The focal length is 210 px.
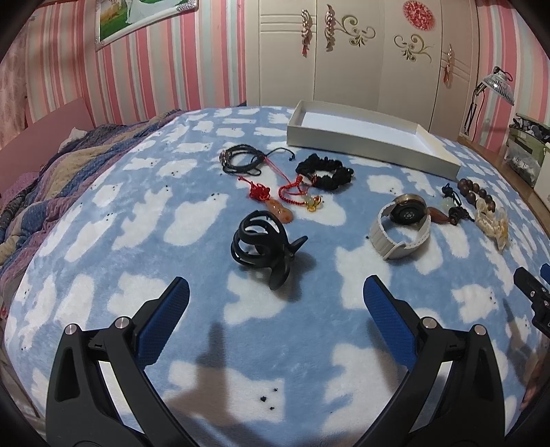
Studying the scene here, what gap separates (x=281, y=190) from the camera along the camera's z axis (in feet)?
0.768

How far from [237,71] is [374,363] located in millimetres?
1939

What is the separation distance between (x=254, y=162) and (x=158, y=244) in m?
0.159

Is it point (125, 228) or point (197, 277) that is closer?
point (197, 277)

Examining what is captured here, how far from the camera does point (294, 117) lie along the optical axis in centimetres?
37.5

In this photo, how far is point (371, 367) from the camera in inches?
3.98

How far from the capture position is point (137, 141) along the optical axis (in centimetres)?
101.9

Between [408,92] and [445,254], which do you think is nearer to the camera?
[445,254]

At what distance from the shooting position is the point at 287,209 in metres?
0.209

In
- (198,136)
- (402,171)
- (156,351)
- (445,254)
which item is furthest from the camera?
(198,136)

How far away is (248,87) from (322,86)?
427 millimetres

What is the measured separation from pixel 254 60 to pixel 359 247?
1217mm

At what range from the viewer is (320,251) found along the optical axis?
0.576 ft

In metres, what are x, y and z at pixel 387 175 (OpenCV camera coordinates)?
(0.166, -0.065, 0.277)

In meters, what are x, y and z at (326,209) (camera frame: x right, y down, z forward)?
(0.053, -0.011, 0.217)

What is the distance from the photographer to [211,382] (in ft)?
0.315

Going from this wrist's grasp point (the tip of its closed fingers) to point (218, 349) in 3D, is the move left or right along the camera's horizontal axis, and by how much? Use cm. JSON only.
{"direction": "left", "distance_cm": 3.6}

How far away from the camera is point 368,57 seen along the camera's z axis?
33.48 inches

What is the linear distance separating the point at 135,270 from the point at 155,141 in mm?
325

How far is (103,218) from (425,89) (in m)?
1.545

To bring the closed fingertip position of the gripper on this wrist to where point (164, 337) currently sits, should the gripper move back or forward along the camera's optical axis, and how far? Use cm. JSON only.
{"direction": "back", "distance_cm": 5.4}

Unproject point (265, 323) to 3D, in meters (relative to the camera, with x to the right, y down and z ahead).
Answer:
(-0.006, 0.069, 0.129)

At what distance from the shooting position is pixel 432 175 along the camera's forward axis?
29.1 centimetres

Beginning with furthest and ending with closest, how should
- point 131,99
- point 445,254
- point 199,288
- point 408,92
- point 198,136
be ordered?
point 131,99 > point 408,92 > point 198,136 > point 445,254 > point 199,288

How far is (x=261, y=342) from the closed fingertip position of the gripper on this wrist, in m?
0.046

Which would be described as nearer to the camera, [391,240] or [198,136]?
[391,240]

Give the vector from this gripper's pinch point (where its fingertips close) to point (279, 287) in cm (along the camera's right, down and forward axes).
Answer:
(0.4, 1.5, 2.0)
